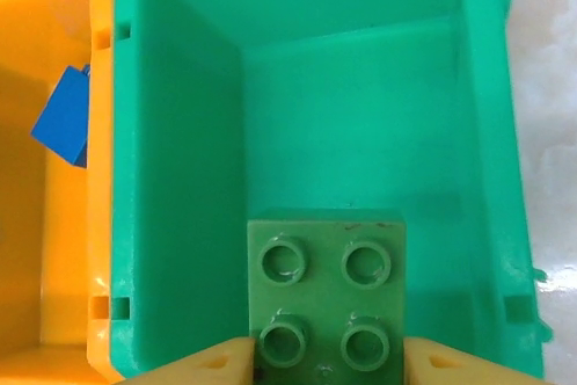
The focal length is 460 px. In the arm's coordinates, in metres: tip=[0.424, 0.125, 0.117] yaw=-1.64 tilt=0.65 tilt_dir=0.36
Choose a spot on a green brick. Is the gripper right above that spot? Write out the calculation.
Green brick: pixel (328, 256)
Going straight down, the gripper lands at: (327, 362)
Offset right in the image: about 0.003 m
Offset up in the image: about 0.021 m
Image right, in the arm's axes = (cos(yaw), sin(yaw)) = (cos(-1.64), sin(-1.64)) = (-0.069, -0.998)
Image up, in the arm's axes = (-sin(yaw), cos(yaw)) = (0.998, -0.069)
Move = offset right * image right + offset up * image up = 0.003 * (-0.069, -0.998) + 0.021 * (0.998, -0.069) = (0.021, -0.004) m
Target = tip + move = (0.424, 0.125) + (0.021, -0.004) = (0.445, 0.121) m
Distance to move = sqrt(0.021^2 + (-0.004)^2) = 0.021 m
Lined up (within 0.02 m)? 0.021 >= 0.02, so no
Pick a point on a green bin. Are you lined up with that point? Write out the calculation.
Green bin: pixel (348, 104)
Going straight down, the gripper lands at: (327, 362)
Offset right in the image: about -0.021 m (as if seen from straight overhead; perspective puts the point's pixel right of the landing spot)
Offset up in the image: about 0.088 m
Image right, in the arm's axes = (cos(yaw), sin(yaw)) = (cos(-1.64), sin(-1.64)) = (-0.069, -0.998)
Image up, in the arm's axes = (-sin(yaw), cos(yaw)) = (0.998, -0.069)
Move = offset right * image right + offset up * image up = -0.021 * (-0.069, -0.998) + 0.088 * (0.998, -0.069) = (0.089, 0.015) m
Target = tip + move = (0.424, 0.125) + (0.089, 0.015) = (0.513, 0.140) m
Distance to move = sqrt(0.089^2 + 0.015^2) = 0.090 m
Lined up (within 0.02 m)? 0.090 >= 0.02, so no
